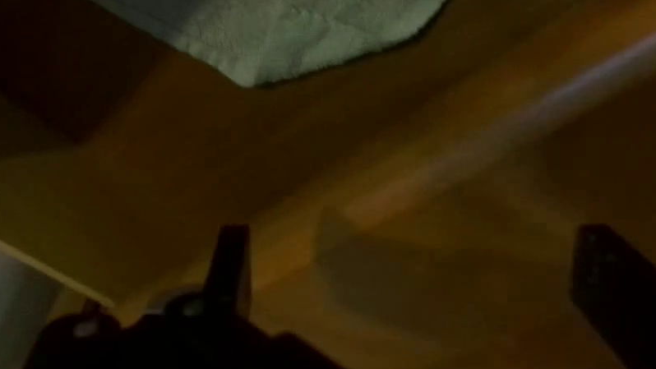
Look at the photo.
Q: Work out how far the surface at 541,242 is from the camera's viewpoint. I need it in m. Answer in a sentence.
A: Relative to the camera, the surface at 541,242 sits at a depth of 0.190 meters.
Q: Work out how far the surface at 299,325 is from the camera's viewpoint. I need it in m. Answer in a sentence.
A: Relative to the camera, the surface at 299,325 sits at a depth of 0.237 meters.
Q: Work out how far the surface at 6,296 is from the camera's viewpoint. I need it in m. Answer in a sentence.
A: Relative to the camera, the surface at 6,296 sits at a depth of 1.027 meters.
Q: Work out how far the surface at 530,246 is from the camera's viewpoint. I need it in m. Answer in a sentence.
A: Relative to the camera, the surface at 530,246 sits at a depth of 0.192 meters.
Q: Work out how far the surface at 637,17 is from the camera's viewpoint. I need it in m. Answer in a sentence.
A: Relative to the camera, the surface at 637,17 sits at a depth of 0.153 meters.
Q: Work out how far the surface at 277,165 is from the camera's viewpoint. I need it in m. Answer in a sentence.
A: Relative to the camera, the surface at 277,165 sits at a depth of 0.529 meters.
